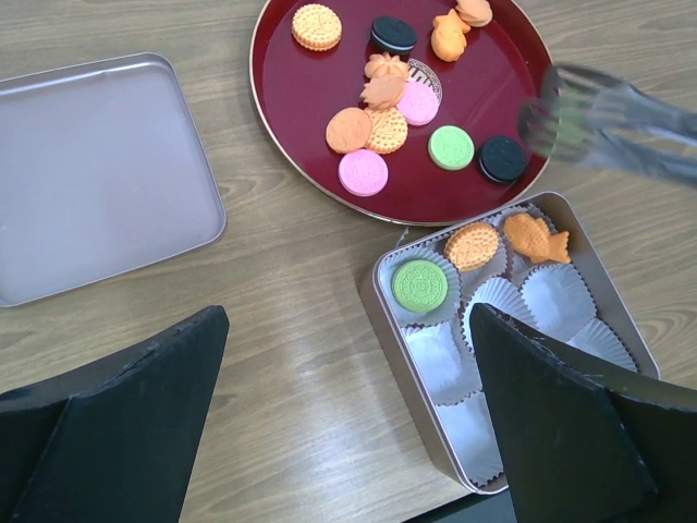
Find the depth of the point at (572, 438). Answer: approx. 8.2 cm
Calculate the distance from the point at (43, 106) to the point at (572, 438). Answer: approx. 43.3 cm
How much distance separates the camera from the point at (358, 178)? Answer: approx. 37.3 cm
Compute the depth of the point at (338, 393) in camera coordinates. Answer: approx. 33.7 cm
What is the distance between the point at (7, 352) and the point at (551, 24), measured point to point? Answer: approx. 59.7 cm
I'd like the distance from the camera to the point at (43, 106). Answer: approx. 34.9 cm
